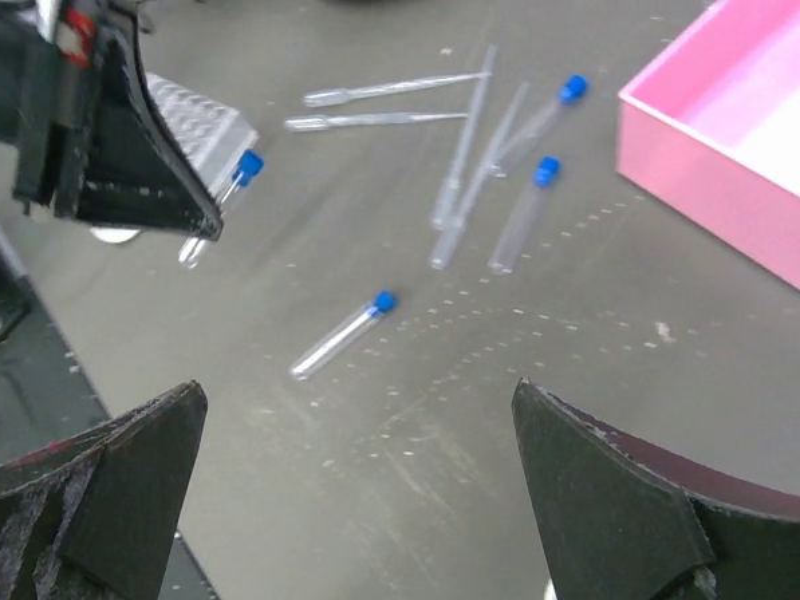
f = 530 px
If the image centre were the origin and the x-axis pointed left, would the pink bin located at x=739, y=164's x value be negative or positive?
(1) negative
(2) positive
1
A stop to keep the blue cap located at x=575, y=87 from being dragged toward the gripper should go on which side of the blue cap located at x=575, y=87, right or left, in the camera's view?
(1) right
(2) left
2
